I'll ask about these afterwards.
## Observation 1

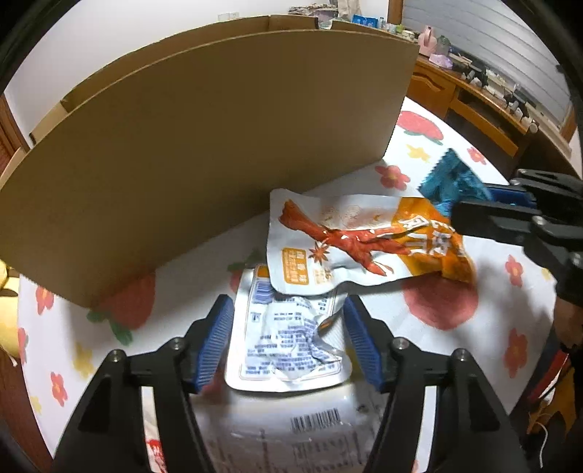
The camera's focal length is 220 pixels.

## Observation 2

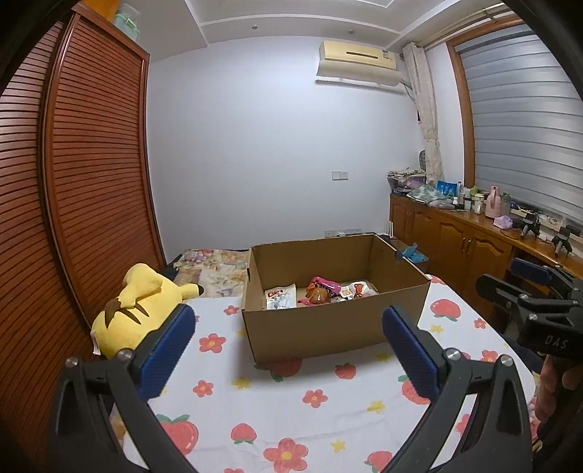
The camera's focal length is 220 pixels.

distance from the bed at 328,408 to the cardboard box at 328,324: 0.131m
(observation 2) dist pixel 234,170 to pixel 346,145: 1.132m
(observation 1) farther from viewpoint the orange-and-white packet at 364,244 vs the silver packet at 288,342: the orange-and-white packet
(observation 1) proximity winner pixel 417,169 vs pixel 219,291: pixel 219,291
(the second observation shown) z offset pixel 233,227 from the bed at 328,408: 1.974m
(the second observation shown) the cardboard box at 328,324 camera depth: 0.315m
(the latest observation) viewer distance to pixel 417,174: 1.911m
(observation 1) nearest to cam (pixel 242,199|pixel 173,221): pixel 173,221
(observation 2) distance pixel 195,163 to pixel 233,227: 0.765m
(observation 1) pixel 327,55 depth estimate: 0.080m
